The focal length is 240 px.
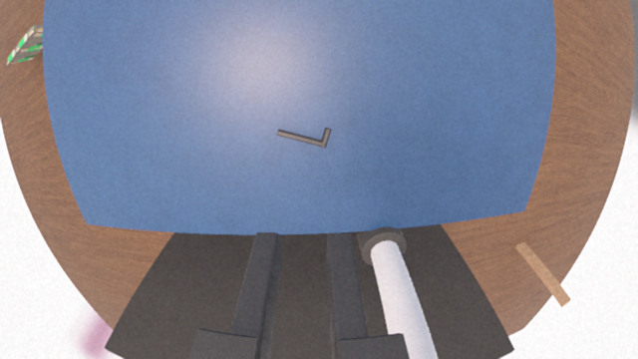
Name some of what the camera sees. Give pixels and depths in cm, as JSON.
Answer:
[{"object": "hex key", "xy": [307, 139], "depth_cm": 33.9}]

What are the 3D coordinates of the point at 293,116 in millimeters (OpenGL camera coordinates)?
(-37, 92, -333)

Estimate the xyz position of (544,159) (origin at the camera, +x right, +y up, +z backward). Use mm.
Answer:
(1925, 174, -1351)

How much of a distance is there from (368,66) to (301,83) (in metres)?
0.10

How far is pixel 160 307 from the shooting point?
56.1 centimetres

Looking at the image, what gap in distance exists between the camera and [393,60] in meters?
0.30

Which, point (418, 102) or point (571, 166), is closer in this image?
point (418, 102)

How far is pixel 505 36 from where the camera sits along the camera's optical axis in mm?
263

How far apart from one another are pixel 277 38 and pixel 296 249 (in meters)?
0.72

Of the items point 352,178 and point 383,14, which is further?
point 352,178

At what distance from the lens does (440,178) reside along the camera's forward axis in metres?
0.38

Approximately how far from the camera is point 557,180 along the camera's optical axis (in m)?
1.45

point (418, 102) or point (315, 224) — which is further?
point (315, 224)

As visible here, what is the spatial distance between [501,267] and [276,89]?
9.223 ft

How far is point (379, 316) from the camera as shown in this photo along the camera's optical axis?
0.56 metres

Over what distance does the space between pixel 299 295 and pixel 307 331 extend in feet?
0.42

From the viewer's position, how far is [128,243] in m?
1.68

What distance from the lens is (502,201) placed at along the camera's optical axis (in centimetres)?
40.7
